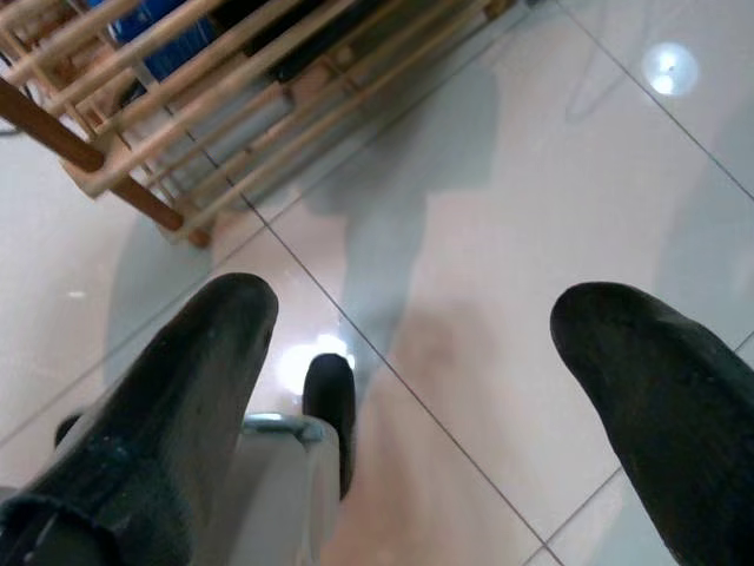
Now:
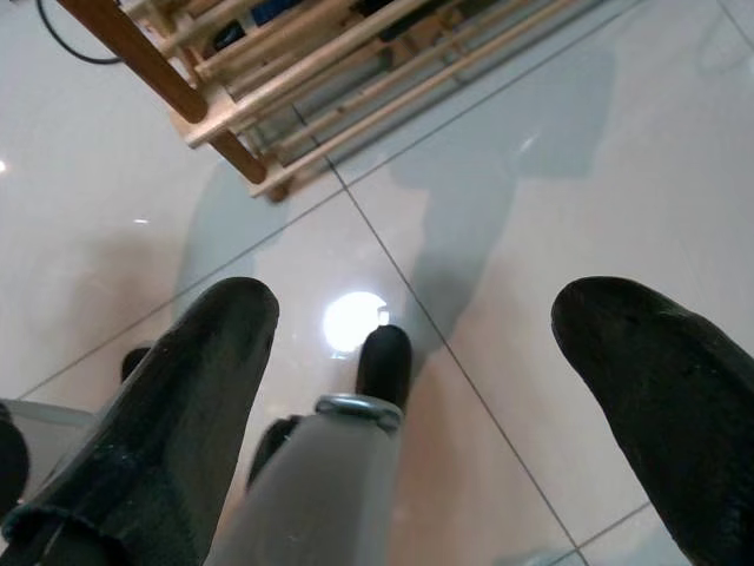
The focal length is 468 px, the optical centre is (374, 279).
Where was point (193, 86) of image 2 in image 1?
[88, 140]
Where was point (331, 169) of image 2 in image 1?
[250, 209]
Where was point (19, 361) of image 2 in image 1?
out of view
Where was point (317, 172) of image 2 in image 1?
[237, 214]
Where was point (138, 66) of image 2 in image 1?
[20, 120]
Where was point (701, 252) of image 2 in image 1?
[605, 240]
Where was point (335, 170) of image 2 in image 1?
[254, 209]
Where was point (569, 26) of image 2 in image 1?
[454, 54]
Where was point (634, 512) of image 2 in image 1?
[593, 495]
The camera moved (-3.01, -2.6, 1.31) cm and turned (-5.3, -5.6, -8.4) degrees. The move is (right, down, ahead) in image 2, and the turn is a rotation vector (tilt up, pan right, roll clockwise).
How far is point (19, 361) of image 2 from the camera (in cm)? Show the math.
Same point in image 1: out of view, so can't triangulate
Depth by eye ≈ 65.5 cm
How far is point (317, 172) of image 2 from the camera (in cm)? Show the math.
Same point in image 1: (237, 214)
Lens distortion: small
Without the rotation = (237, 214) rotated by (5.3, 5.6, 8.4) degrees = (297, 155)
Parallax in x = 297 - 317 = -20 px
Pixels from centre = 297 - 374 = -77 px
Depth = (focal length · move right - pixels from centre · move ahead) / parallax = (468 · (-3.01) - (-77) · 1.31) / (-20) = (-1408.68 - (-100.87)) / (-20) = -1307.81 / (-20) = 65.4 cm
